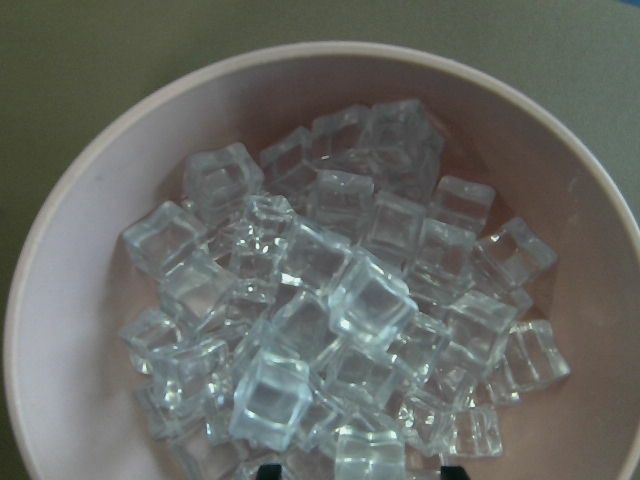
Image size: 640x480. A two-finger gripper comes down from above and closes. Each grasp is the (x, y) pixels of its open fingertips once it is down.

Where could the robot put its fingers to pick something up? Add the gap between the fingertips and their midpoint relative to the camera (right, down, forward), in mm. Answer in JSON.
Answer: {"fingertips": [[301, 336], [406, 249]], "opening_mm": 50, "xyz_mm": [12, 20, 170]}

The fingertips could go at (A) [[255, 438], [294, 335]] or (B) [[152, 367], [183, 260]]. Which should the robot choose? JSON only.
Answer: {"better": "A", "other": "misses"}

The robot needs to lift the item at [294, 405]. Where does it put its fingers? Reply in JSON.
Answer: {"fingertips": [[210, 371], [336, 398]]}

